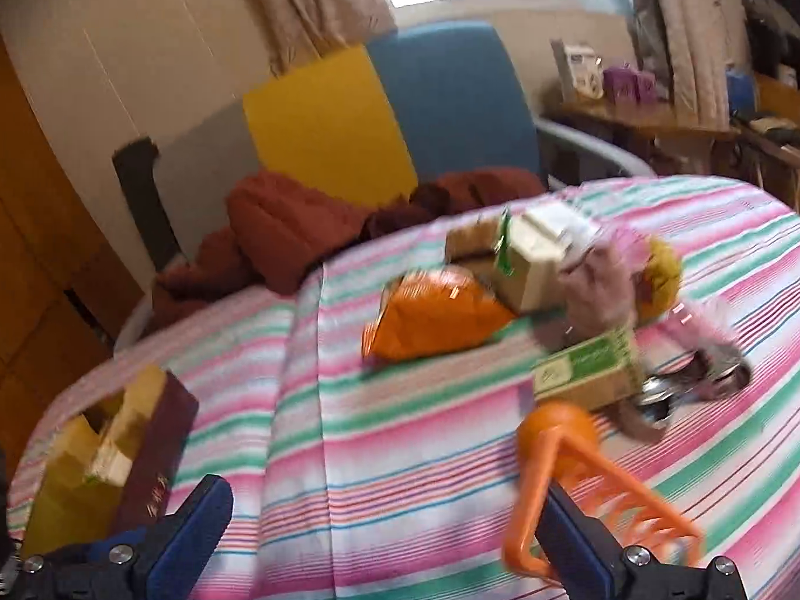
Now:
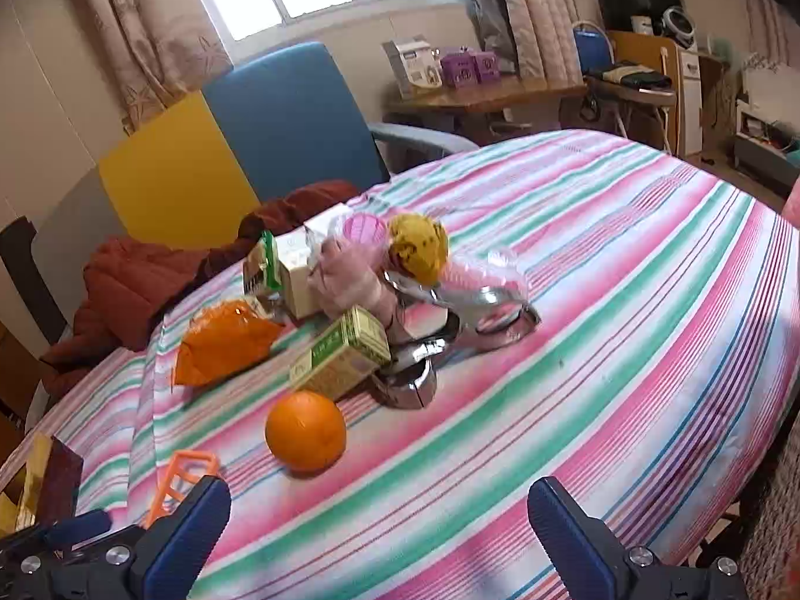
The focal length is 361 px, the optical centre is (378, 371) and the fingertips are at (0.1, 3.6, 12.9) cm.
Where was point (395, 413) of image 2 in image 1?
[632, 442]
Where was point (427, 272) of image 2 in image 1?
[663, 303]
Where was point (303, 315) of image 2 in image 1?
[525, 309]
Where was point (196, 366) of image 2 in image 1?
[399, 336]
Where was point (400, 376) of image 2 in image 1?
[642, 407]
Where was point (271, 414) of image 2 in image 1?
[529, 420]
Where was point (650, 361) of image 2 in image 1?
out of view
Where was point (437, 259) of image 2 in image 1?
[674, 294]
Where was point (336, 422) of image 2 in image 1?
[593, 441]
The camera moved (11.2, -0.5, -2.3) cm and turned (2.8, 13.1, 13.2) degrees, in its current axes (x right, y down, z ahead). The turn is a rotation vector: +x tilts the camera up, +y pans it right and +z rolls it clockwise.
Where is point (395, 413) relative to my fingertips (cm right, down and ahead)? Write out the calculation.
Match in image 1: (632, 442)
Lens distortion: too large to triangulate
Depth by eye: about 23.7 cm
Right of the camera = (x - centre x) * depth / focal length = (395 - 378) * 23.7 / 361 = 1.1 cm
Down from the camera = (y - centre y) * depth / focal length = (413 - 371) * 23.7 / 361 = 2.8 cm
From the fingertips = (right, down, depth) - fingertips = (1.1, 2.8, 23.7) - (0.1, 3.6, 12.9) = (1.0, -0.8, 10.8) cm
If I closed now, would that point be between the fingertips? no
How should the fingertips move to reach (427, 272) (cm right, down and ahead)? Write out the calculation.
Match in image 1: (663, 303)
Lens distortion: too large to triangulate
Depth by eye: about 27.5 cm
Right of the camera: about 3.9 cm
Down from the camera: about -7.8 cm
From the fingertips = (right, down, depth) - fingertips = (3.9, -7.8, 27.5) - (0.1, 3.6, 12.9) = (3.8, -11.4, 14.6) cm
If I closed now, would that point be between the fingertips? no
